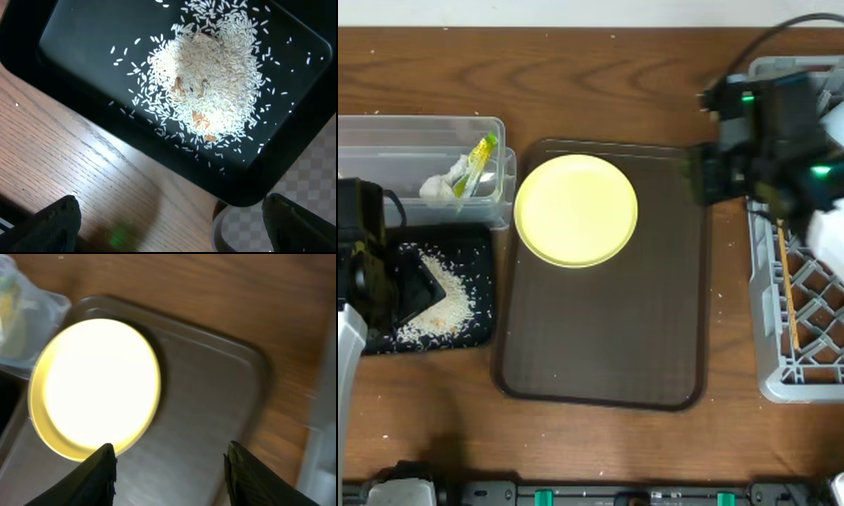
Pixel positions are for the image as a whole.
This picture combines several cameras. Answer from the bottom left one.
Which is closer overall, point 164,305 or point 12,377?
point 164,305

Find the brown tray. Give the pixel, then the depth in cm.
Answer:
[217,400], 27.0 cm

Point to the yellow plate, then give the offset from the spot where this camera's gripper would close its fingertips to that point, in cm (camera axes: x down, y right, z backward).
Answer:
(96, 384), offset (-2.9, -9.7, -21.3)

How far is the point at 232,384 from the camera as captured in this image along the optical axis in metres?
0.269

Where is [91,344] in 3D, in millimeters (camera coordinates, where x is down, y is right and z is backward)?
(-49, -107, -316)

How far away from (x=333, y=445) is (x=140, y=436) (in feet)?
0.634

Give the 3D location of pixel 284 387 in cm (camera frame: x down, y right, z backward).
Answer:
(0.8, 13.2, -25.6)

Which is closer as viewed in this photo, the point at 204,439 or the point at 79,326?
the point at 204,439

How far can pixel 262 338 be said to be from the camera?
0.892 ft

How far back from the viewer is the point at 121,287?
0.332 meters

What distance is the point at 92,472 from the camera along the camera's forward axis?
0.069m

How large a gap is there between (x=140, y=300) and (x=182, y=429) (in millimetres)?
188

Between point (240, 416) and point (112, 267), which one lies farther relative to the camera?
point (112, 267)

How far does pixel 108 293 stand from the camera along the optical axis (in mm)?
335

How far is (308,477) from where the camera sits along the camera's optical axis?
0.216 m

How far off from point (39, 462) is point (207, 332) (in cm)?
28.5

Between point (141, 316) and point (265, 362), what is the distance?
169 millimetres

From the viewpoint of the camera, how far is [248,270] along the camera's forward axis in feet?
0.958

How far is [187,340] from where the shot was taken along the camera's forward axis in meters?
0.292
